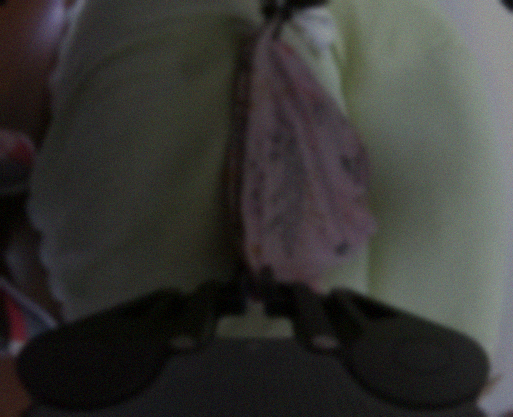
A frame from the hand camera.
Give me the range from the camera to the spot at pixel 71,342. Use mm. Roughly 46 millimetres from the viewpoint.
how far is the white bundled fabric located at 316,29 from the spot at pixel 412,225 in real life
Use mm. approx 427 millimetres
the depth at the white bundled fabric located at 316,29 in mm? Roughly 281 millimetres from the viewpoint.
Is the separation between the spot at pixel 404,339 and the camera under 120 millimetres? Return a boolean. True
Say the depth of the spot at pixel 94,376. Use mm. That's 37 millimetres.
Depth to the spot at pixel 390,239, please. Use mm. The depth is 464 millimetres.
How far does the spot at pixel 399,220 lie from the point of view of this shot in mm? Around 449 millimetres.
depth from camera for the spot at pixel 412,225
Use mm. Roughly 432 millimetres.
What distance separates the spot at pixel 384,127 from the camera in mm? About 445 millimetres.
